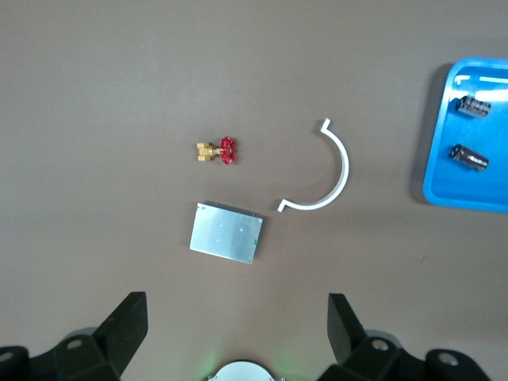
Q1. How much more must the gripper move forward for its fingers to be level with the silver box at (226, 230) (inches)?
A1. 17.3 in

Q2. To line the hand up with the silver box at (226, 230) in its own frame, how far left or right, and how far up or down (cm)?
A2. 4.9 cm left and 4.9 cm down

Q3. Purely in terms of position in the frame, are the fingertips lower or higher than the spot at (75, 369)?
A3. higher

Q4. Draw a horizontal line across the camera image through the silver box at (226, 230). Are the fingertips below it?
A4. yes

